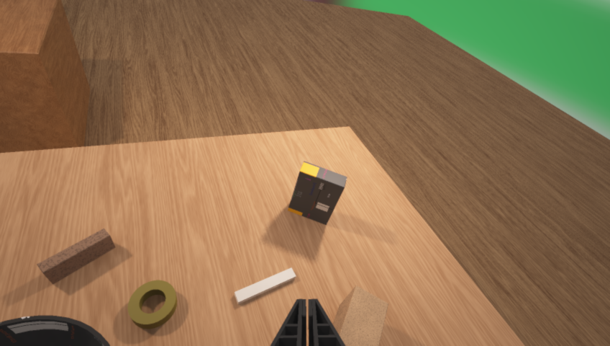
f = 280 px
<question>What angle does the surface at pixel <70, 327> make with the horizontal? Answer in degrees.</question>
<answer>79 degrees</answer>
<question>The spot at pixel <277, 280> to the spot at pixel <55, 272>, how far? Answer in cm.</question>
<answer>30.2 centimeters</answer>
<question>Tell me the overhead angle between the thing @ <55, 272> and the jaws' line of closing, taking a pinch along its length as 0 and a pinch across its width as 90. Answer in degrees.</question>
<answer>51 degrees</answer>
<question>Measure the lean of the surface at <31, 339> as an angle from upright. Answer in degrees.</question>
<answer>23 degrees</answer>
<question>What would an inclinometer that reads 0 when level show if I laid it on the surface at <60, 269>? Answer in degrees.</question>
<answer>90 degrees</answer>
